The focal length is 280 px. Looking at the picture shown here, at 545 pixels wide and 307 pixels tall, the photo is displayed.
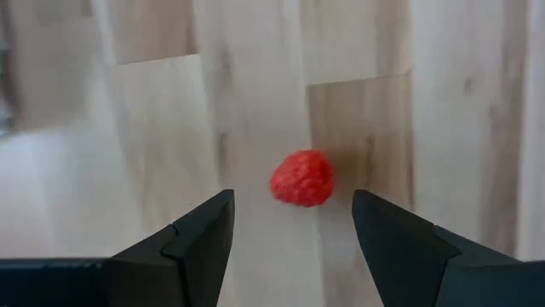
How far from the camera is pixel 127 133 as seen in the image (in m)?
0.128

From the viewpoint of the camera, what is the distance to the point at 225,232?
0.089 metres

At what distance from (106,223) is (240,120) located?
0.086 m

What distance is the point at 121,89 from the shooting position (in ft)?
0.407

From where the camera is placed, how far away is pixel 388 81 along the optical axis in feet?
0.375

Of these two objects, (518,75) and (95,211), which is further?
(95,211)

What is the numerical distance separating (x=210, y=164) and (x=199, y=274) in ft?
0.214

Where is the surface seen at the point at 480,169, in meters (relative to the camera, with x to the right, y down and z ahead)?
(0.089, 0.006, 0.118)

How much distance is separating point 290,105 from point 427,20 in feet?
0.210

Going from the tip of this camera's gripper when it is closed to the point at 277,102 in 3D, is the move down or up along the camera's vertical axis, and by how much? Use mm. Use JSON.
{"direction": "up", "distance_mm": 42}

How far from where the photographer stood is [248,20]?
114 millimetres

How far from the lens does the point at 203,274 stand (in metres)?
0.070

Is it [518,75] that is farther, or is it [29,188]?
[29,188]

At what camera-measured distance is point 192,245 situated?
0.206 ft

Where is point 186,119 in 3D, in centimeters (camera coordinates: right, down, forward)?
(-4.0, -1.6, 12.4)

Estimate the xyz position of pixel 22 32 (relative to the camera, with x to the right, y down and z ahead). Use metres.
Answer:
(-0.113, -0.055, 0.123)

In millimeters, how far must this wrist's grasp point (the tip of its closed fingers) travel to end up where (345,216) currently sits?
29

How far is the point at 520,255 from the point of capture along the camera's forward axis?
0.123 meters

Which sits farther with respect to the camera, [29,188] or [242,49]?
[29,188]

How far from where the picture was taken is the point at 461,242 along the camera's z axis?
65 millimetres

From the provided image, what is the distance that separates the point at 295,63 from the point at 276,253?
0.088m

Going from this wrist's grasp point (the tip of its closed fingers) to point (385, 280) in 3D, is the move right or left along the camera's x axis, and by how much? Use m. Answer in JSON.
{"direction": "right", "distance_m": 0.023}

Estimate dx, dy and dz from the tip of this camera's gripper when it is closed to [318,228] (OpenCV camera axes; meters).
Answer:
(0.011, 0.015, 0.019)

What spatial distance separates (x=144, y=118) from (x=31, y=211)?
0.080 metres

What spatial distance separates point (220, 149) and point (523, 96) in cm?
12.8
